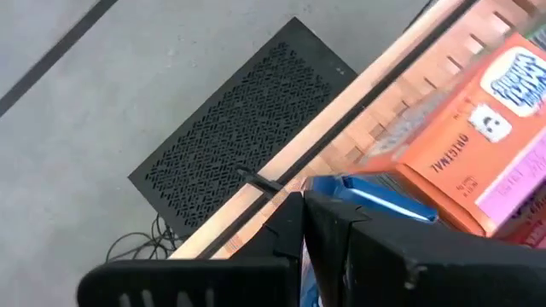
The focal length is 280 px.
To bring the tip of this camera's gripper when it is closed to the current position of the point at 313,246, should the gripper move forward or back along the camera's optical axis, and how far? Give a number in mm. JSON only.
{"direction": "back", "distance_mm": 24}

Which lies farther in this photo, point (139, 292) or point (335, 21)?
point (335, 21)

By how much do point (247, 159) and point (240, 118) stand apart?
0.354 feet

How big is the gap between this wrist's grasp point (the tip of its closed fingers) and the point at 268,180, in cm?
26.2

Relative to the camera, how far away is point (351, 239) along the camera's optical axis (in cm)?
6.2

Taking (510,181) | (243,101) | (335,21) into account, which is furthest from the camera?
(335,21)

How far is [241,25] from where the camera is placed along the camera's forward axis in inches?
52.15

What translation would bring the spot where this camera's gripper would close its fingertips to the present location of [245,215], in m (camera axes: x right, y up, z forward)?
(-0.052, -0.063, 0.273)

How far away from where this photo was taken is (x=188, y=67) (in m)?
1.33

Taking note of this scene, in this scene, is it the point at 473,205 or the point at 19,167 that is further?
the point at 19,167

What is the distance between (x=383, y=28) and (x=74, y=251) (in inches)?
70.73

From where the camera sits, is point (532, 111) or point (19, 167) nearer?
point (532, 111)

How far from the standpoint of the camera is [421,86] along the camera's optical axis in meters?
0.23

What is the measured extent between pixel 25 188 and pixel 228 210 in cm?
154.3

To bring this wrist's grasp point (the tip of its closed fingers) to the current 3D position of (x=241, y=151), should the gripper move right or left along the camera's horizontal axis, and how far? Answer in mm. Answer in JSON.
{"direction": "left", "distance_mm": 94}

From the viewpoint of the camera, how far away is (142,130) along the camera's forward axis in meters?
1.33

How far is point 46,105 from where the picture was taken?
4.567 ft

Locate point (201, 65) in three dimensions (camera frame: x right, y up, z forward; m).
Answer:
(-0.355, 0.439, 1.328)

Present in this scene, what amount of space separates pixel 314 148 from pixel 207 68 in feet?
3.59

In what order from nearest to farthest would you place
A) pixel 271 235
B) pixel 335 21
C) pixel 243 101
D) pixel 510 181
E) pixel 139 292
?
pixel 139 292 < pixel 271 235 < pixel 510 181 < pixel 243 101 < pixel 335 21

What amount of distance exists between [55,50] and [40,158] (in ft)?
1.83

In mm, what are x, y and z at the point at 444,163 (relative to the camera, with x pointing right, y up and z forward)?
(62, -3, 100)

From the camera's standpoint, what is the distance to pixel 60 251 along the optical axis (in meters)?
1.33

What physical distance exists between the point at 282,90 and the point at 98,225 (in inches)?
46.50

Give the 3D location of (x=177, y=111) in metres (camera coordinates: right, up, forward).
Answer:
(-0.472, 0.216, 1.322)

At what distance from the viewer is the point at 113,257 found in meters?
1.28

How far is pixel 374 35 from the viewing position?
1.25 m
